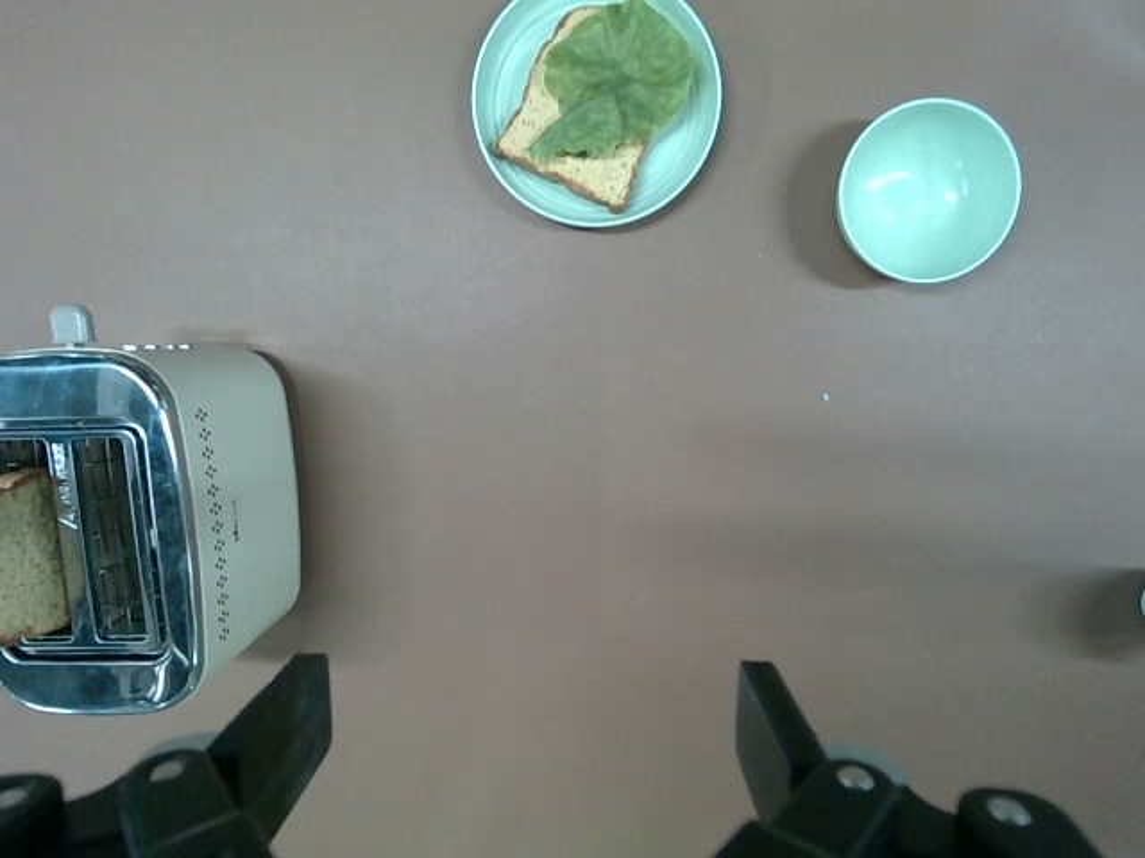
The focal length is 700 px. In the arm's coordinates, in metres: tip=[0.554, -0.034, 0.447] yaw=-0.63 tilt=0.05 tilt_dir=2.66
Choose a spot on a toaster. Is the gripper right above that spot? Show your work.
Toaster: at (165, 445)
Going straight down, the gripper lands at: (590, 458)
Offset right in the image ≈ -0.269 m
Offset up in the image ≈ 0.035 m
Image right, in the arm's axes = (cos(yaw), sin(yaw)) = (cos(-0.63), sin(-0.63)) = (0.808, -0.589)
Image up, in the arm's axes = (-sin(yaw), cos(yaw)) = (0.589, 0.808)
Move = offset right × image right + offset up × image up = -0.269 × (0.808, -0.589) + 0.035 × (0.589, 0.808) = (-0.197, 0.187) m
Goal = tip + move = (0.554, -0.034) + (-0.197, 0.187) = (0.357, 0.153) m
Distance to move = √((-0.197)² + 0.187²) = 0.272 m
Lined up (within 0.02 m)? 0.272 ≥ 0.02, so no
